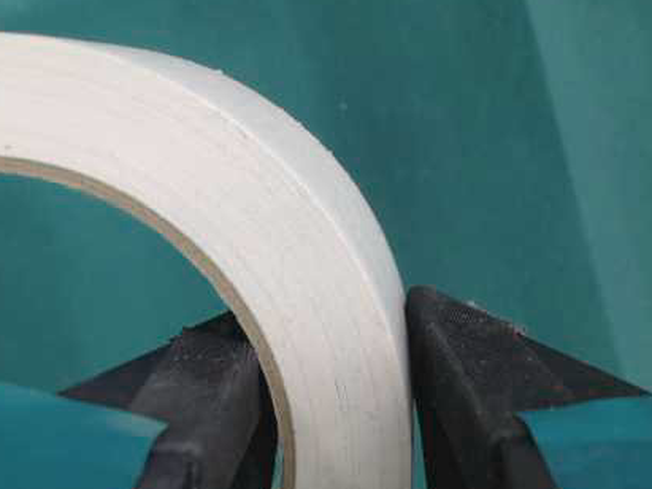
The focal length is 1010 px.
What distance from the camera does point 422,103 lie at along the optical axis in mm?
337

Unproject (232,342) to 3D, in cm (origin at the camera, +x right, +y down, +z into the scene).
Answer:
(-1.1, 1.2, 12.1)

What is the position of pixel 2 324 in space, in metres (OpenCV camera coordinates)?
(-0.111, 0.027, 0.345)

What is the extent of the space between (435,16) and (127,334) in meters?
0.148

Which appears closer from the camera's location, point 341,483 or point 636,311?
point 341,483

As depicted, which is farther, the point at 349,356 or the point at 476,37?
the point at 476,37

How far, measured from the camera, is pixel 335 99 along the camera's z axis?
1.117 ft

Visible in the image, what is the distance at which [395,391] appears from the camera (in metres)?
0.123

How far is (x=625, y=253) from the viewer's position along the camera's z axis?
32.8cm

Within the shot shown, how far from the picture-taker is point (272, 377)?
122mm

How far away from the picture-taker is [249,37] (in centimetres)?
34.5

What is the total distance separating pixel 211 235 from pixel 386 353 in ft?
0.083

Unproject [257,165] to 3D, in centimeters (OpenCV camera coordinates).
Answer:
(-0.8, -0.9, 11.7)

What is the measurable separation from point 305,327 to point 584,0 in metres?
0.249

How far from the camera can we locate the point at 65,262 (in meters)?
0.345

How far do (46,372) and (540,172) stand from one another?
178 millimetres

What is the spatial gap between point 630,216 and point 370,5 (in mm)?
111

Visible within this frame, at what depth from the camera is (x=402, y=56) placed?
340 mm

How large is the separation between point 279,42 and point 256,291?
0.778 ft

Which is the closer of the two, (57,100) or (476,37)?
(57,100)

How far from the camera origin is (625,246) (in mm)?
328
